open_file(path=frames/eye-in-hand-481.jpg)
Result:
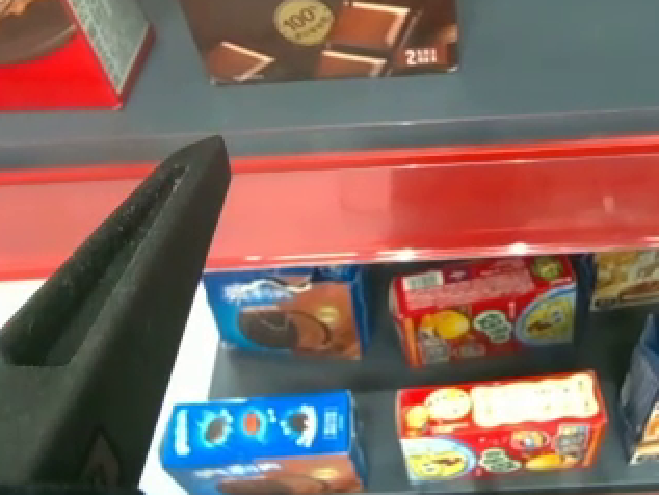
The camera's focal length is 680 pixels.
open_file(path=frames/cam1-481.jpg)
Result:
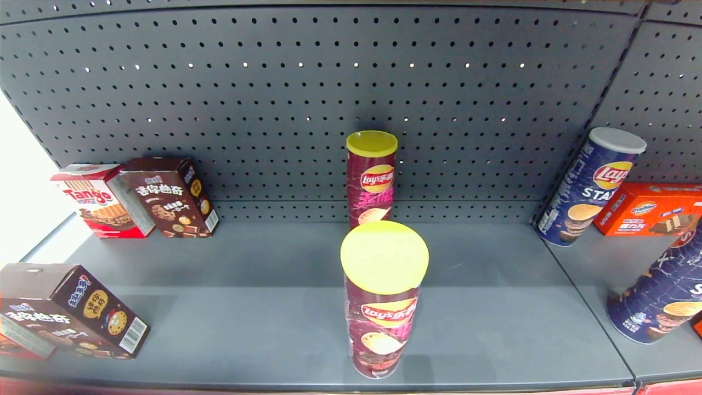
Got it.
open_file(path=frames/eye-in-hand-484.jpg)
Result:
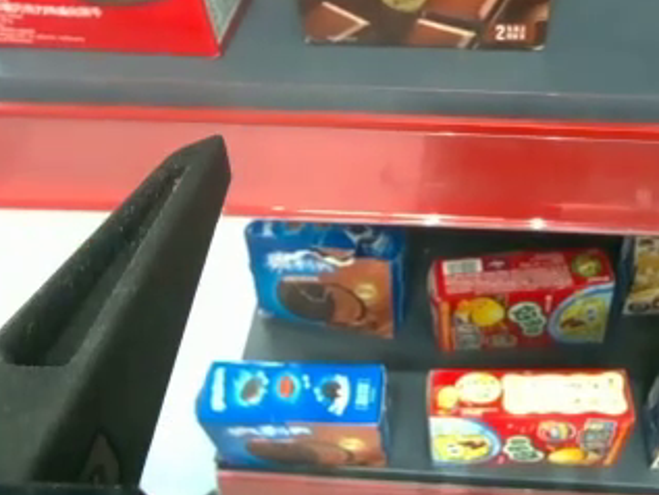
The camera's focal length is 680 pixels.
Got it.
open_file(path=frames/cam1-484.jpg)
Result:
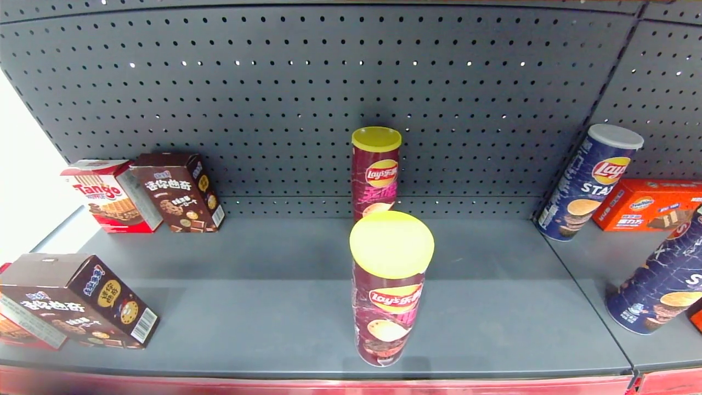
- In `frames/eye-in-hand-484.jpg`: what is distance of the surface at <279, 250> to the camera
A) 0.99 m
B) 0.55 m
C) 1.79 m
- B) 0.55 m
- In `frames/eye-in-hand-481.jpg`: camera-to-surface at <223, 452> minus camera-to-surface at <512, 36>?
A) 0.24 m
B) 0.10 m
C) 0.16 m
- A) 0.24 m
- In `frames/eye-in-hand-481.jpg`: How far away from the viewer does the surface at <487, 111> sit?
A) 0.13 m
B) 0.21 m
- B) 0.21 m
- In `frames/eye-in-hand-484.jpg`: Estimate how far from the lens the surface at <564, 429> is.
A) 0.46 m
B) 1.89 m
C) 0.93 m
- A) 0.46 m
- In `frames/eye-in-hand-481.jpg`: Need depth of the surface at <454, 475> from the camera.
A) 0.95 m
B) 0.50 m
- B) 0.50 m
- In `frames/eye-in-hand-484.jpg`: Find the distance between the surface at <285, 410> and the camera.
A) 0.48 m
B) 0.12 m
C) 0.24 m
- A) 0.48 m
